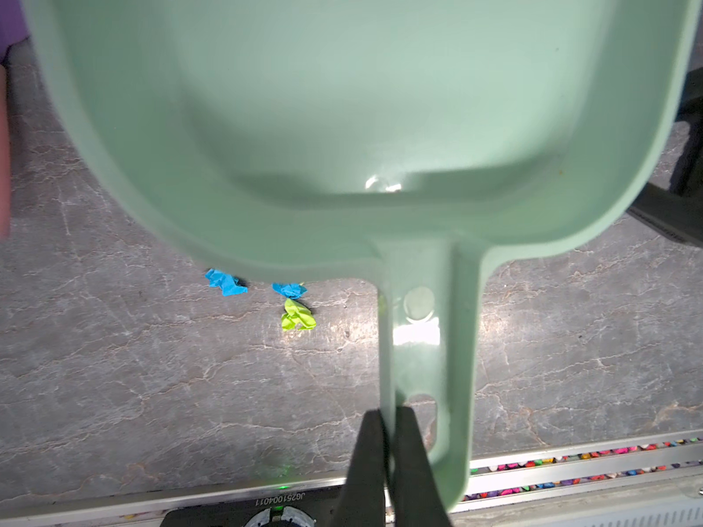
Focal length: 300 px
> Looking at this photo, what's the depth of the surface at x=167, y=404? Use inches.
10.5 inches
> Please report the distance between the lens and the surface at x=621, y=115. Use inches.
3.2 inches
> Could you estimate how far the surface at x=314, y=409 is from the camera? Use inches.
10.7 inches
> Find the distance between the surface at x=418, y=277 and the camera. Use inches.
3.1 inches
